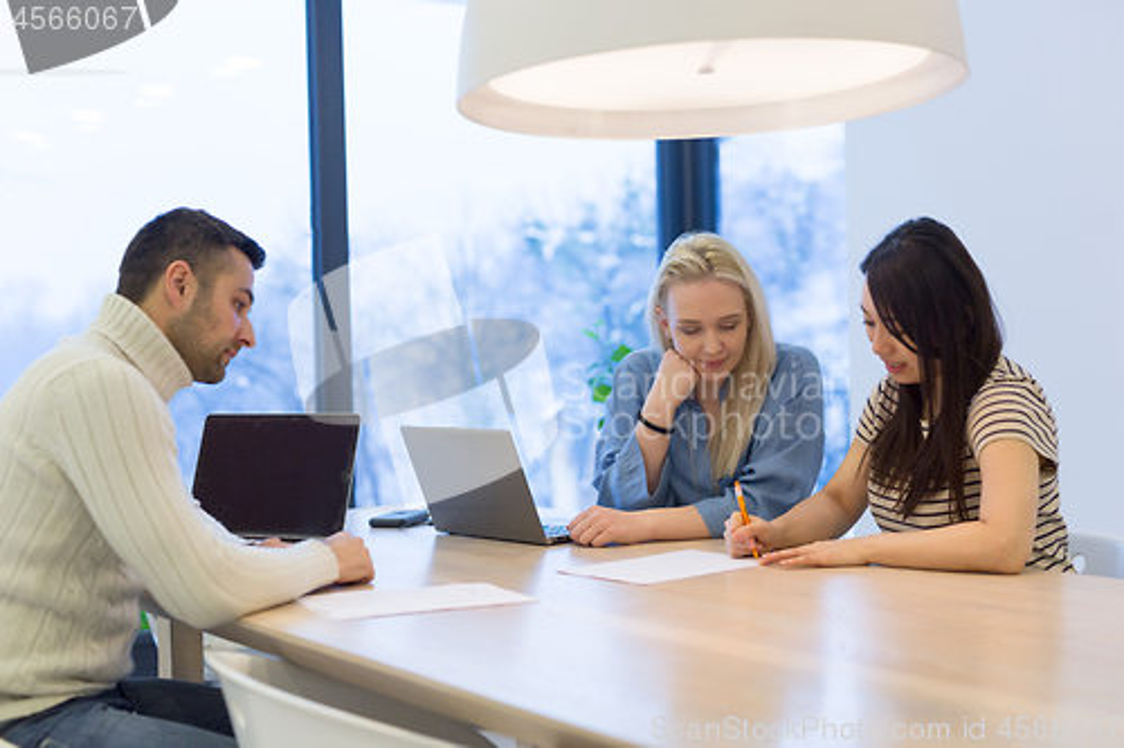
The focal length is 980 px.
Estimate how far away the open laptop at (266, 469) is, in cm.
222.9
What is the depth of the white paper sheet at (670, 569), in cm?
170.1
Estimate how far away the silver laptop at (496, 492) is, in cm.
202.3
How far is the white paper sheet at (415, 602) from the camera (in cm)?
147.8
